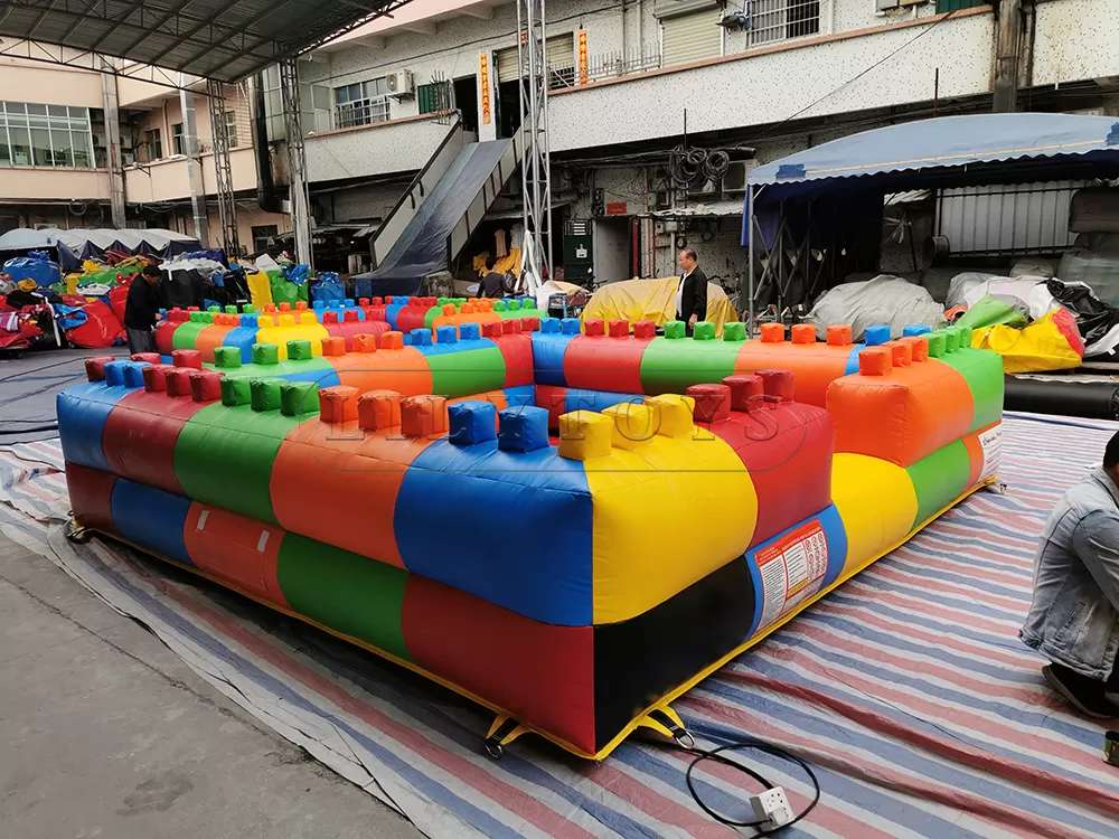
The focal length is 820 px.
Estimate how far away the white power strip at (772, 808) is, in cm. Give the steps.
Edges: (764, 790), (779, 828)
Real size ~ 9.8 cm
Size in pixels = sqrt((779 - 764)**2 + (828 - 790)**2) = 41 px
Depth = focal length * real size / size in pixels = 820 * 9.8 / 41 = 196.0 cm
